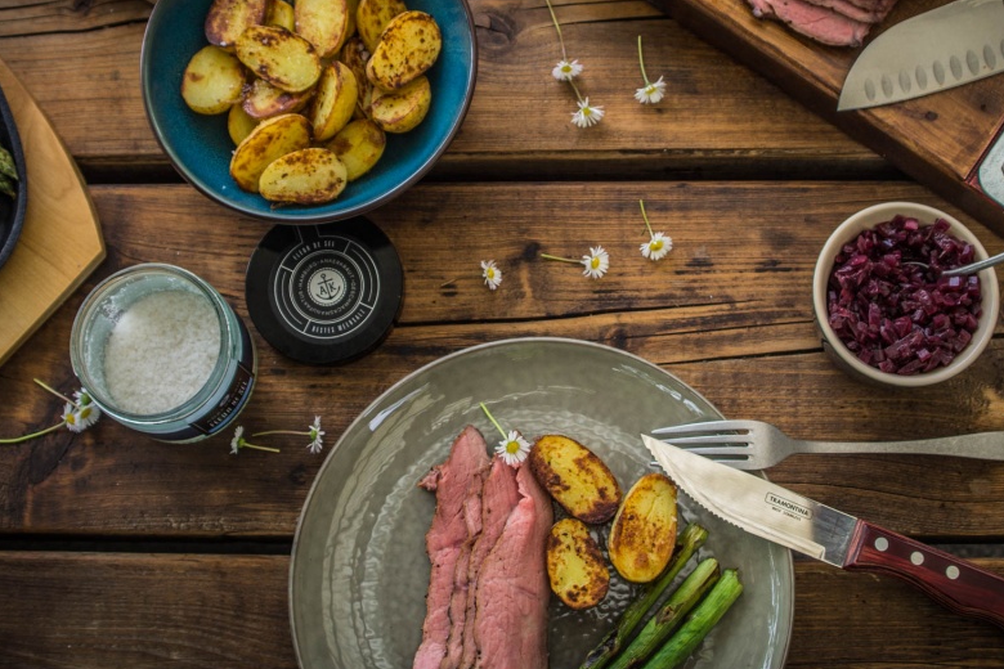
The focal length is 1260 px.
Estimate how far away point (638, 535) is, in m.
0.663
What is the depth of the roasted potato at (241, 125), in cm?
70.2
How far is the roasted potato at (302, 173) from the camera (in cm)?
67.1
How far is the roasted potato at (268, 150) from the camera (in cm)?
67.5
